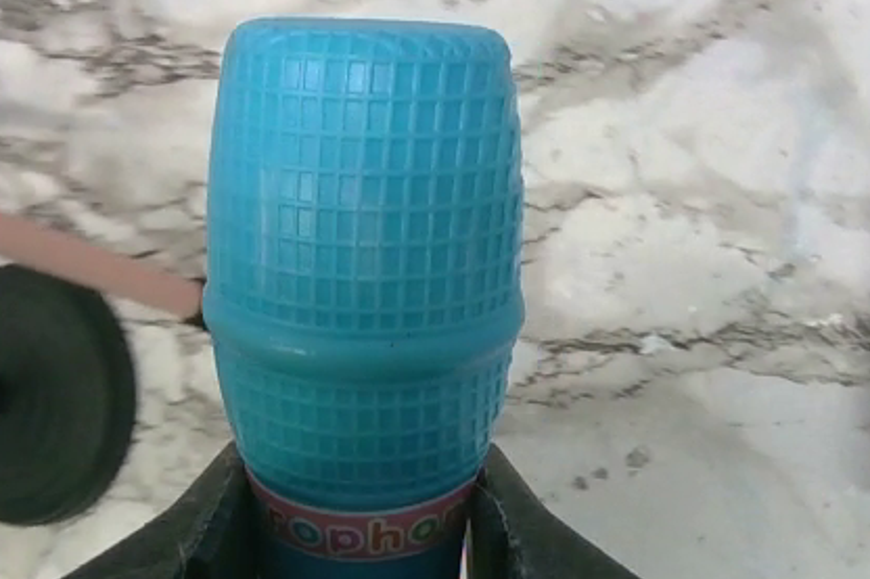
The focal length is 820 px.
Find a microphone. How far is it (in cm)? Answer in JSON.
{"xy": [364, 306], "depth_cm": 9.5}
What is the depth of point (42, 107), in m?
0.348
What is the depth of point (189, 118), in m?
0.322
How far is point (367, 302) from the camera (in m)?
0.095
